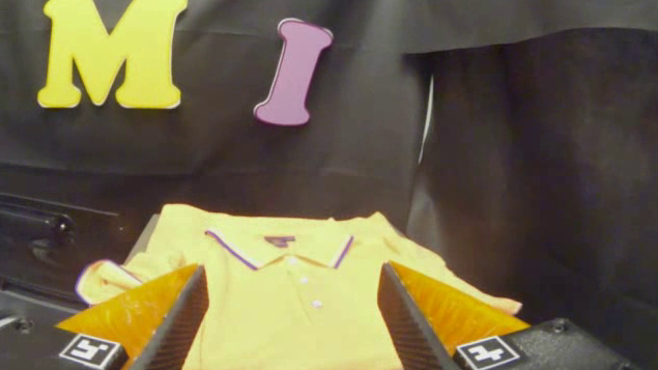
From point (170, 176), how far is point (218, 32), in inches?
Approx. 15.8 inches
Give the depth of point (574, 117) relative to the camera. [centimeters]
Approx. 45.8 centimeters
